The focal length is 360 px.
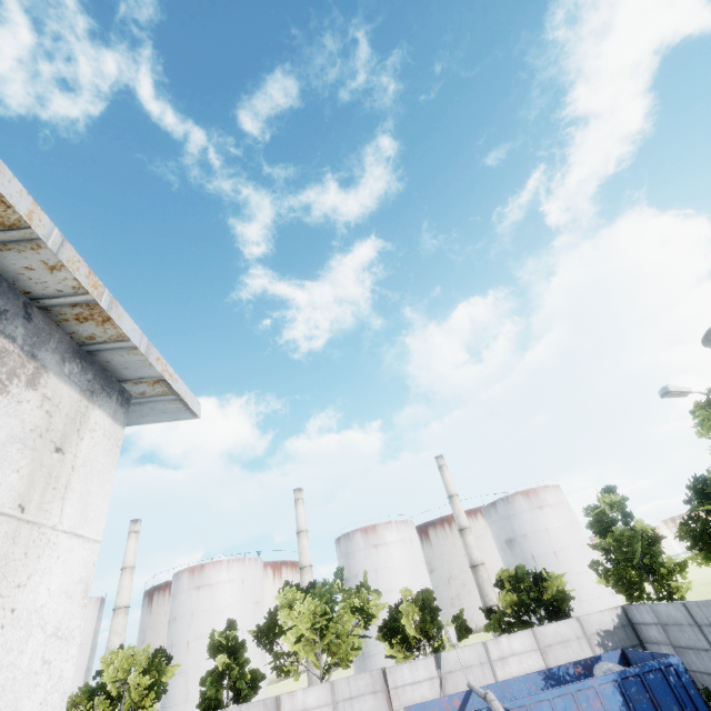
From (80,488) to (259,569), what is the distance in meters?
62.5

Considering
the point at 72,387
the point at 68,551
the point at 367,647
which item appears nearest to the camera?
the point at 68,551

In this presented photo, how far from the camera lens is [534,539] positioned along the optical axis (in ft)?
167

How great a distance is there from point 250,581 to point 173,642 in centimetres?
1097

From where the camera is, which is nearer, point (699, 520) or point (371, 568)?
point (699, 520)

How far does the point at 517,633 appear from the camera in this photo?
21.2 meters

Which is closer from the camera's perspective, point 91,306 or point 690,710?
point 91,306

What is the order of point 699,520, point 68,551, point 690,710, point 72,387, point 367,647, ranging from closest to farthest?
point 68,551, point 72,387, point 690,710, point 699,520, point 367,647

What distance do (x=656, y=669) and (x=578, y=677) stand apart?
461cm

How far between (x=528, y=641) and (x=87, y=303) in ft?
92.1

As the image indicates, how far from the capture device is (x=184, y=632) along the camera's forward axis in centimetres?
4628

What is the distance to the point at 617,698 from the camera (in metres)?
14.4

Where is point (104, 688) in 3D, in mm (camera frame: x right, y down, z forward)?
(-16901, 22448, 23984)

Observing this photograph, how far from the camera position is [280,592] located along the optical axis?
2512cm

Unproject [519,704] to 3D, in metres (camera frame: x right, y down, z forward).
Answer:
(6.63, 14.14, 14.39)

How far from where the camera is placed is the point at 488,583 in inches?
1884

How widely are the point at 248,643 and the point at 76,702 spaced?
31.8m

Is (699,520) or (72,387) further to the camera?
(699,520)

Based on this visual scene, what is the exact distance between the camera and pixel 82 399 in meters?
2.71

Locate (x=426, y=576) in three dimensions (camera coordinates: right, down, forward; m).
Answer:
(10.19, 31.87, 51.38)

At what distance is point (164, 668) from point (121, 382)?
3240 cm

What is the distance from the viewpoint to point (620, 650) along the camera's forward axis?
18422 mm

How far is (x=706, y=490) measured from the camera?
795 inches
